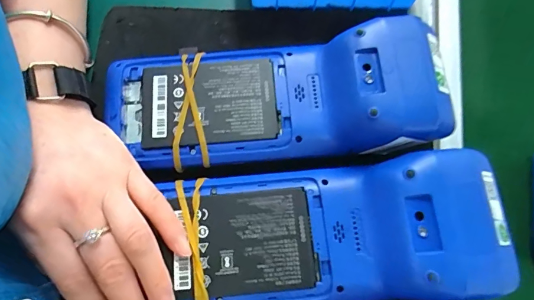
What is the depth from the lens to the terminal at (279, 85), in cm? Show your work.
Opposite edges: (106, 123), (442, 65)
Real span across the line of sight ≈ 22.6 cm
Apparent span = √((442 - 106)² + (123 - 65)²) = 341 px
Focal length ≈ 390 px
Distance = focal length · real span / apparent span = 390 · 22.6 / 341 = 25.8 cm
